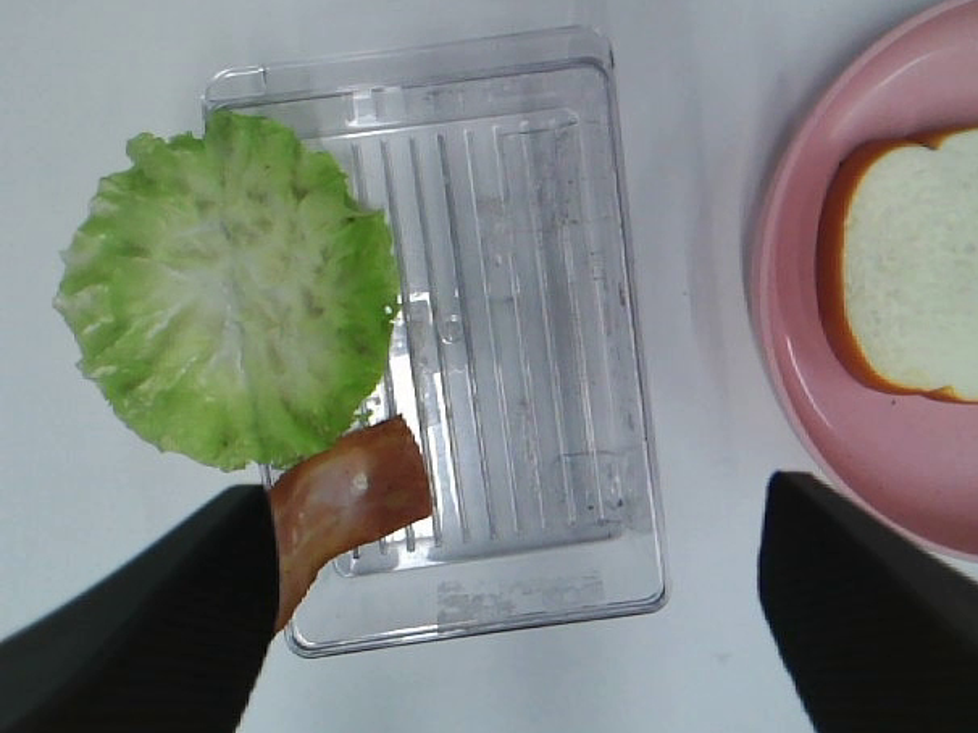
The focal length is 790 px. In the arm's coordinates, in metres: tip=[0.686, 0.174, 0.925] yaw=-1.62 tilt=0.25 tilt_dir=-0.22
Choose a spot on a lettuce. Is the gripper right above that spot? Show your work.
Lettuce: pixel (228, 299)
Spot straight below the gripper: (483, 345)
Error right in the image ≈ -0.082 m
Error up in the image ≈ 0.022 m
Image right, in the arm's axes = (cos(yaw), sin(yaw)) = (cos(-1.62), sin(-1.62)) = (-0.049, -0.999)
Image up, in the arm's axes = (-sin(yaw), cos(yaw)) = (0.999, -0.049)
Move = error right × image right + error up × image up = -0.082 × (-0.049, -0.999) + 0.022 × (0.999, -0.049) = (0.026, 0.081) m
Goal = tip + move = (0.686, 0.174) + (0.026, 0.081) = (0.712, 0.255) m
Distance to move = √(0.026² + 0.081²) = 0.085 m
Lined up (within 0.02 m)? 0.085 ≥ 0.02, so no
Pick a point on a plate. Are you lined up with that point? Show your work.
Plate: pixel (941, 469)
Spot straight below the gripper: (483, 345)
Error right in the image ≈ 0.182 m
Error up in the image ≈ -0.045 m
Image right, in the arm's axes = (cos(yaw), sin(yaw)) = (cos(-1.62), sin(-1.62)) = (-0.049, -0.999)
Image up, in the arm's axes = (-sin(yaw), cos(yaw)) = (0.999, -0.049)
Move = error right × image right + error up × image up = 0.182 × (-0.049, -0.999) + (-0.045) × (0.999, -0.049) = (-0.054, -0.180) m
Goal = tip + move = (0.686, 0.174) + (-0.054, -0.180) = (0.632, -0.006) m
Distance to move = √((-0.054)² + (-0.180)²) = 0.188 m
Lined up (within 0.02 m)? 0.188 ≥ 0.02, so no
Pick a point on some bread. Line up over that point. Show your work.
Bread: pixel (923, 272)
Spot straight below the gripper: (483, 345)
Error right in the image ≈ 0.159 m
Error up in the image ≈ 0.034 m
Image right, in the arm's axes = (cos(yaw), sin(yaw)) = (cos(-1.62), sin(-1.62)) = (-0.049, -0.999)
Image up, in the arm's axes = (-sin(yaw), cos(yaw)) = (0.999, -0.049)
Move = error right × image right + error up × image up = 0.159 × (-0.049, -0.999) + 0.034 × (0.999, -0.049) = (0.026, -0.161) m
Goal = tip + move = (0.686, 0.174) + (0.026, -0.161) = (0.712, 0.013) m
Distance to move = √(0.026² + (-0.161)²) = 0.163 m
Already lined up (within 0.02 m)? 0.163 ≥ 0.02, so no
